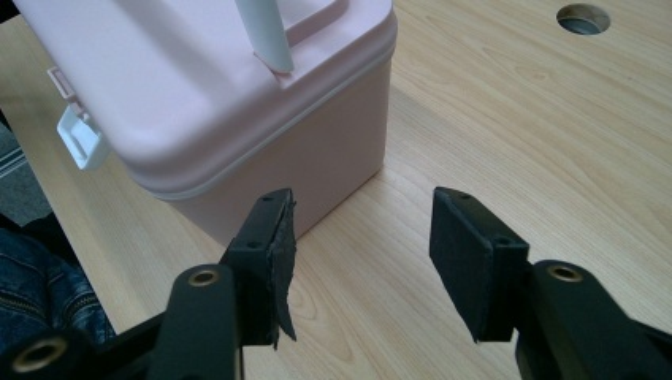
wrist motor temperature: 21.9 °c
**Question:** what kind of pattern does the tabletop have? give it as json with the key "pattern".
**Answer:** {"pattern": "wood grain"}

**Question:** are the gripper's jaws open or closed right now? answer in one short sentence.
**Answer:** the gripper is open.

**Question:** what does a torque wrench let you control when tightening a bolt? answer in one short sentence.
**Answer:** it lets you control how much torque is applied to the bolt.

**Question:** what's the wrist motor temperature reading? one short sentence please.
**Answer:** the wrist motor temperature is 21.9 °c.

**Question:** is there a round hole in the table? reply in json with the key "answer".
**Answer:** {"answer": "yes"}

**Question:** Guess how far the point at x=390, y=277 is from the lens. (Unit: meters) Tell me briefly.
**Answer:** The range from the camera to the point at x=390, y=277 is 0.256 m.

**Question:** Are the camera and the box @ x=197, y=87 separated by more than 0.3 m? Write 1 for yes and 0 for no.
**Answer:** 0

